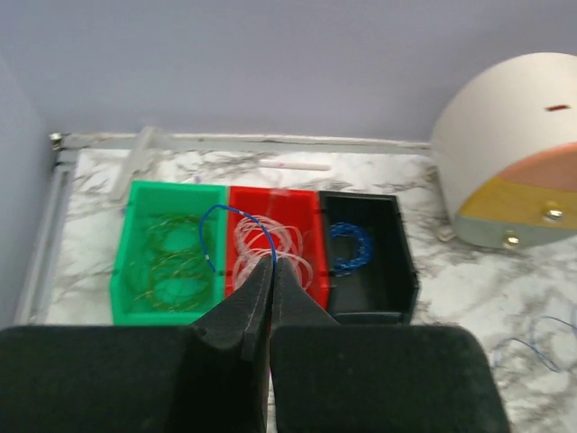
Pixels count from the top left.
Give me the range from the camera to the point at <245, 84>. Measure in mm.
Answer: 539 mm
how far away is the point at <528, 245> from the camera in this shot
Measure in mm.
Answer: 562 mm
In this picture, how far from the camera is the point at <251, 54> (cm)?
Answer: 49.7 cm
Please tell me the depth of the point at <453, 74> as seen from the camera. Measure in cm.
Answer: 57.0 cm
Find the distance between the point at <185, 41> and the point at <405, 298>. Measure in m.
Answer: 0.449 m
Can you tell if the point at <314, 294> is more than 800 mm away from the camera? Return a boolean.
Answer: False
